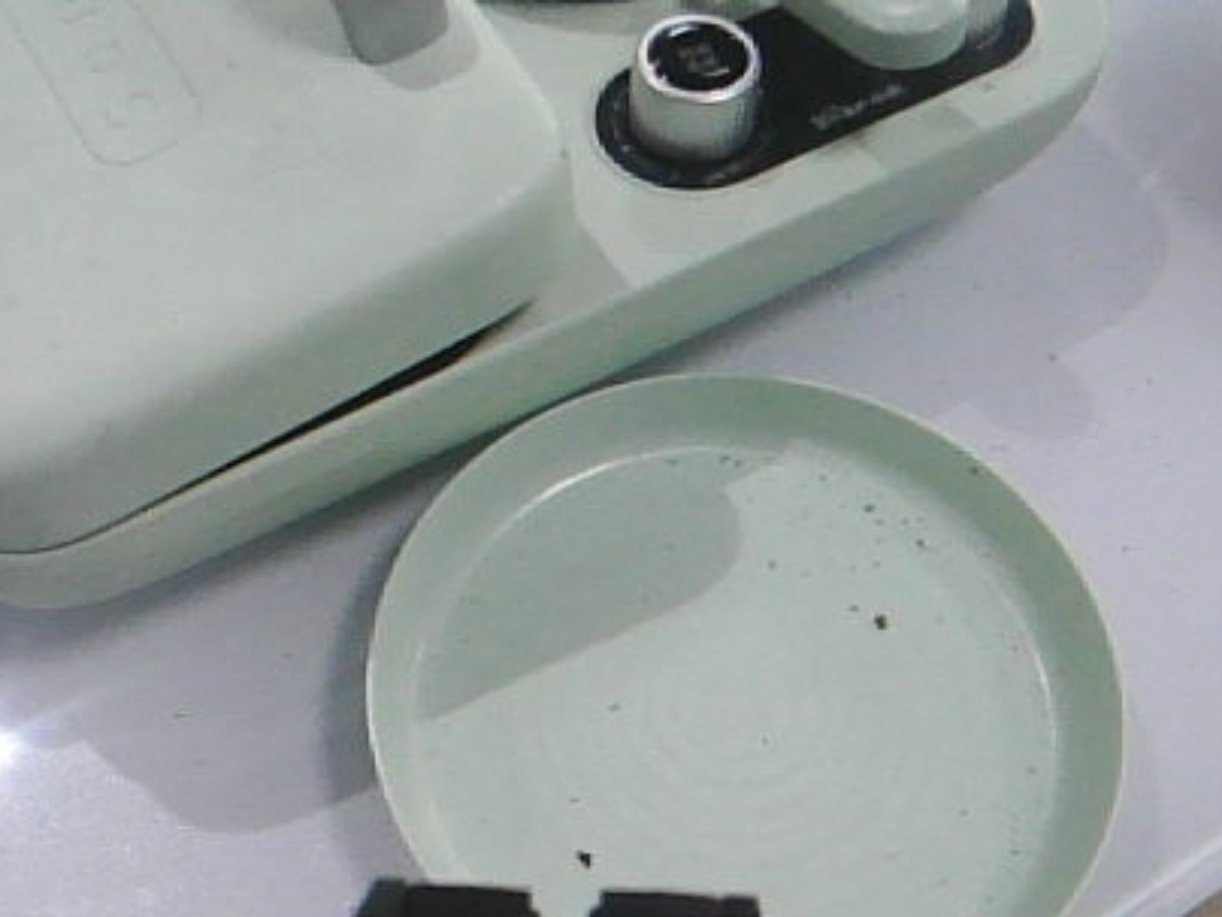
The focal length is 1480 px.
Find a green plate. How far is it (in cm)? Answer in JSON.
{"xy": [724, 634], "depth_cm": 38.7}
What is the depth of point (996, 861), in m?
0.359
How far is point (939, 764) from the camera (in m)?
0.370
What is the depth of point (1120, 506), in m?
0.414
